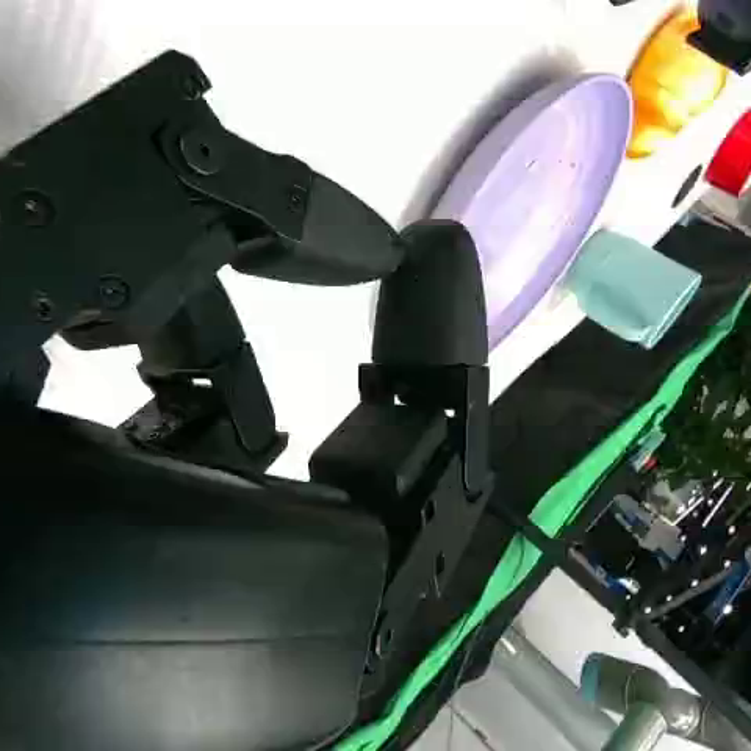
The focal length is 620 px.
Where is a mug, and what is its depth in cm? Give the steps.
Location: (634, 285)
Opposite edges: (606, 329), (650, 247)
Apparent span = sqrt((650 - 606)^2 + (329 - 247)^2) = 93 px
Physical span ≈ 8.0 cm
Depth = focal length * physical span / apparent span = 620 * 8.0 / 93 = 53.3 cm
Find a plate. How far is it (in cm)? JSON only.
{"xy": [542, 188], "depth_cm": 38.7}
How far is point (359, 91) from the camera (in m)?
0.213
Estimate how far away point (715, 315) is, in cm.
107.6
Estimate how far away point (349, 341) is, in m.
0.334
